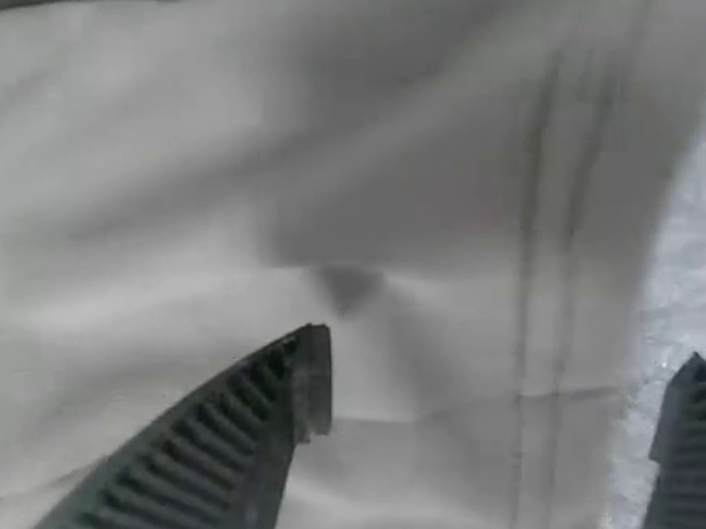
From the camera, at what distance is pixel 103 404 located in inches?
5.60

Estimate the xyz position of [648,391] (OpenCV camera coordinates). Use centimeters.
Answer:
(6.5, 2.8, 15.9)

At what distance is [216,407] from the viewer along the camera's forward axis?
107 mm

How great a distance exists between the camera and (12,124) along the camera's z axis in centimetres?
12.3

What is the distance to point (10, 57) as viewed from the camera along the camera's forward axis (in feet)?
0.394

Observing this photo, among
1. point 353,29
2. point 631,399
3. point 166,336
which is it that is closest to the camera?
point 353,29

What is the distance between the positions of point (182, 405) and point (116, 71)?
0.183 feet

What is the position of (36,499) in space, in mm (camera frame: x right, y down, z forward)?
(-63, 46, 149)

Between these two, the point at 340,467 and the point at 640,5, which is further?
the point at 340,467

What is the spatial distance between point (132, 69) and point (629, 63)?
8.2 centimetres

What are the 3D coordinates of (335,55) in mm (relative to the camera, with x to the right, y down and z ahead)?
(-3, -34, 115)

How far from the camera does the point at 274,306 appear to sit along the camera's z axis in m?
0.131

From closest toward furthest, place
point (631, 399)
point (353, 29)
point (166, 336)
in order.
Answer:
point (353, 29) < point (166, 336) < point (631, 399)

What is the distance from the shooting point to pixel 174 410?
104mm

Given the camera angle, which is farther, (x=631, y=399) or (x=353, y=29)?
(x=631, y=399)

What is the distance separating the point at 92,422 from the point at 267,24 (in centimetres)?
8.3

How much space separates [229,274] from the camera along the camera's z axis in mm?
128

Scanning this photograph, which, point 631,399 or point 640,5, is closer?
point 640,5

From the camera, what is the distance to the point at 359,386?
0.137 metres

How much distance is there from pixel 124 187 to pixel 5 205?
0.070 ft

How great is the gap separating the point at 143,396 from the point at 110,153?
47 mm

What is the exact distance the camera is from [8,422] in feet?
0.471

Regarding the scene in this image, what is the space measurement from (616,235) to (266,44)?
0.071 metres
